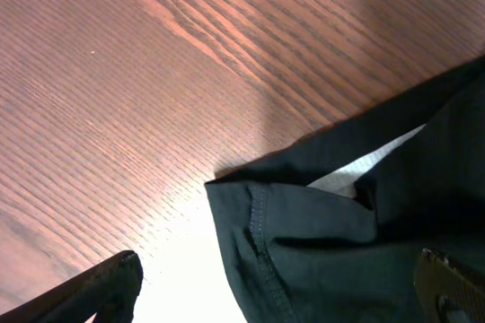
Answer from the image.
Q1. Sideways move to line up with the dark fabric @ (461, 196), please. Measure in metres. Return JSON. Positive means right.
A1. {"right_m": 0.130}

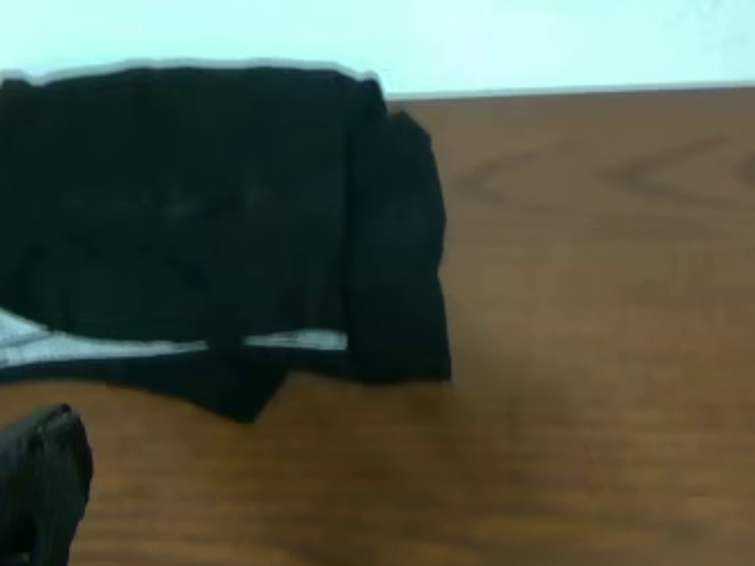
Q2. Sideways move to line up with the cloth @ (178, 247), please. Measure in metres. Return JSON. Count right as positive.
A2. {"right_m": -0.155}

